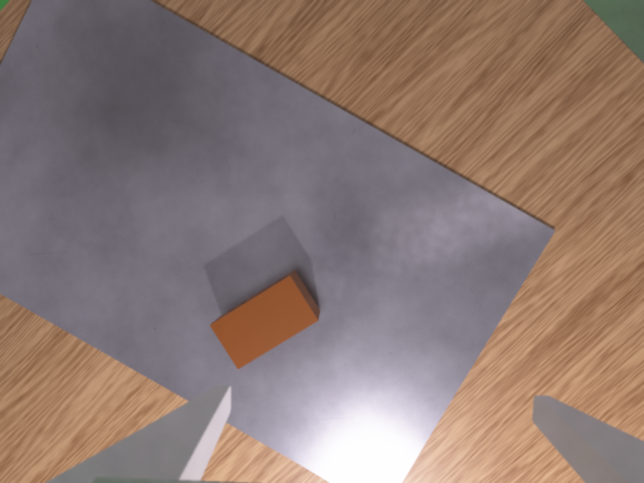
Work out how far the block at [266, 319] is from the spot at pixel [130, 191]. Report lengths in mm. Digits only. 145
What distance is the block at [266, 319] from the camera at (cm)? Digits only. 31.1
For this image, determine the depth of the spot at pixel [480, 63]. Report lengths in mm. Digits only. 327
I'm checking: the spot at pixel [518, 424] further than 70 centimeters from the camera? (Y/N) N
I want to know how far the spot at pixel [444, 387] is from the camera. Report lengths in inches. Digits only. 13.4
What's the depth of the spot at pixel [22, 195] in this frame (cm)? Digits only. 34.5
